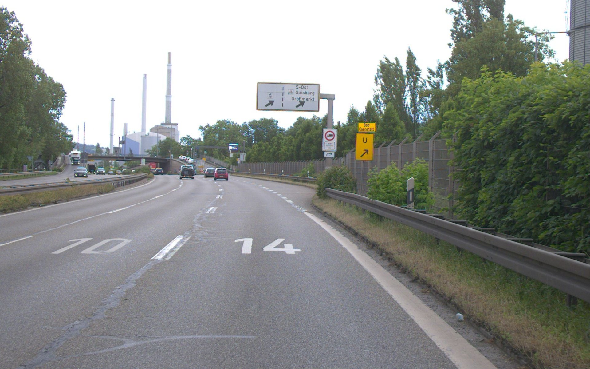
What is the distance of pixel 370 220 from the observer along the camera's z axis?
2489 cm

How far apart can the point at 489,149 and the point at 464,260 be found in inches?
103

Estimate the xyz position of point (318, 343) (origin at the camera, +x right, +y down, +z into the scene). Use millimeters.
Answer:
(222, 1405, 9150)

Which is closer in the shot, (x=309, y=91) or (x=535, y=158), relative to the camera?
(x=535, y=158)

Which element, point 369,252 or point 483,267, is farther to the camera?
point 369,252

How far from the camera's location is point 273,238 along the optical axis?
864 inches

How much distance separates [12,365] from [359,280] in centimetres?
690

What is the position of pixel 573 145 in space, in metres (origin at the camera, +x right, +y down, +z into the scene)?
(3.15, -0.39, 11.79)

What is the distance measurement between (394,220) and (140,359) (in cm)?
1362

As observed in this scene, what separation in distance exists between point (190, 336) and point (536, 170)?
598 cm

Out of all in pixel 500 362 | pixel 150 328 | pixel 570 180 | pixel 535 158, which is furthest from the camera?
pixel 535 158

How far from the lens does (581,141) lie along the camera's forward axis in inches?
468

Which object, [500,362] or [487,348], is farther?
[487,348]

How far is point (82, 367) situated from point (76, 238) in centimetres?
1377

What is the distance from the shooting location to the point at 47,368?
312 inches

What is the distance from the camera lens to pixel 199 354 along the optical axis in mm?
8477

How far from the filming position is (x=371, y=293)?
41.6 ft

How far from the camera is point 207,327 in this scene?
1004cm

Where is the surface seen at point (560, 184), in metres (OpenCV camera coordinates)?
(3.28, 0.05, 12.92)

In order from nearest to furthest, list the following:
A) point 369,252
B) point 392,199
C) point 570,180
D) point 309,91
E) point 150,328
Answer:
1. point 150,328
2. point 570,180
3. point 369,252
4. point 392,199
5. point 309,91

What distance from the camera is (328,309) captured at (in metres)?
11.3

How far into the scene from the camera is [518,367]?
26.3 ft

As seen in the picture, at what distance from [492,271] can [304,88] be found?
62.9 m
